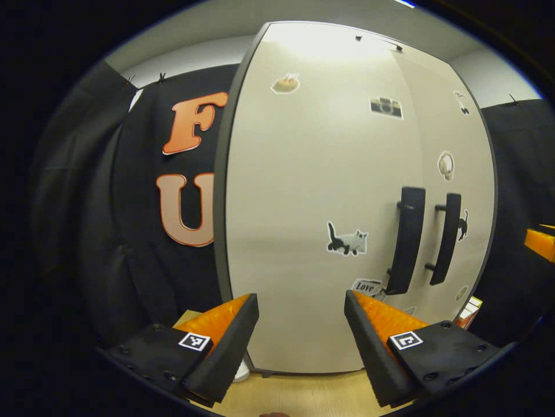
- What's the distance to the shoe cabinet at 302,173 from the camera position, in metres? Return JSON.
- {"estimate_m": 0.233}
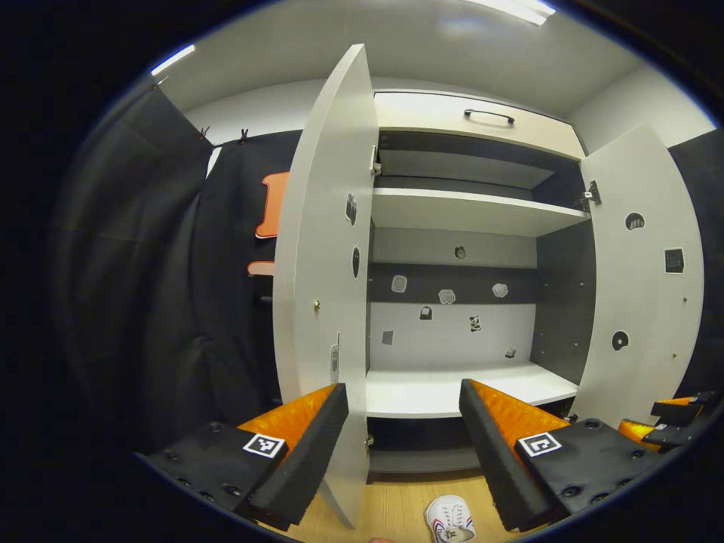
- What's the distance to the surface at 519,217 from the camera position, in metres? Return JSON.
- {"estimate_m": 0.396}
